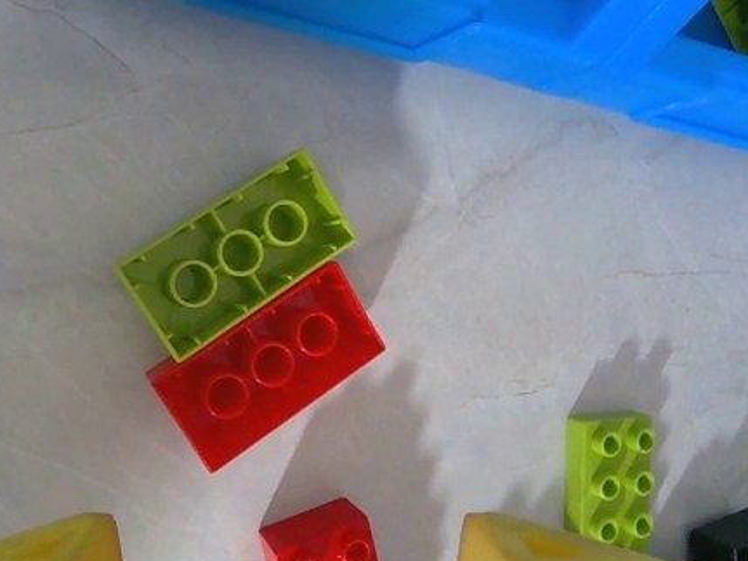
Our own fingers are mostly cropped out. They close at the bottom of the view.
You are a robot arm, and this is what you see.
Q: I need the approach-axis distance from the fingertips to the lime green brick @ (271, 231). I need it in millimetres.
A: I'd say 119 millimetres.
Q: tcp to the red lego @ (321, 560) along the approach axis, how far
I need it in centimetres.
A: About 8.2 centimetres along the axis.
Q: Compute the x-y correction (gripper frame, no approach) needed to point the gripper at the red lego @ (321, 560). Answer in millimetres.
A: Shift 11 millimetres right and 91 millimetres down.
